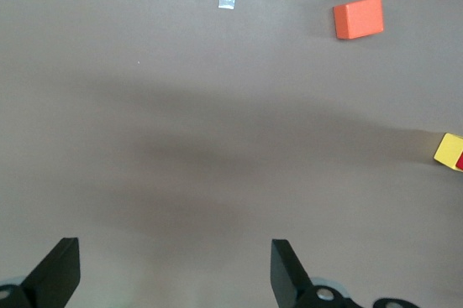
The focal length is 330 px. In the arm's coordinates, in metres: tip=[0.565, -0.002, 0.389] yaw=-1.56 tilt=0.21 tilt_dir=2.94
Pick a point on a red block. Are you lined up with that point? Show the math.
Red block: pixel (357, 18)
Where the gripper would land: (200, 91)
Error right in the image: about 0.227 m
Error up in the image: about 0.113 m
Image right, in the arm's axes = (cos(yaw), sin(yaw)) = (cos(-1.56), sin(-1.56)) = (0.011, -1.000)
Image up, in the arm's axes = (-sin(yaw), cos(yaw)) = (1.000, 0.011)
Move = error right * image right + error up * image up = 0.227 * (0.011, -1.000) + 0.113 * (1.000, 0.011) = (0.115, -0.226) m
Goal = tip + move = (0.565, -0.002) + (0.115, -0.226) = (0.680, -0.228) m
Length of the move = sqrt(0.115^2 + (-0.226)^2) = 0.254 m
Lined up (within 0.02 m)? 0.254 >= 0.02, so no
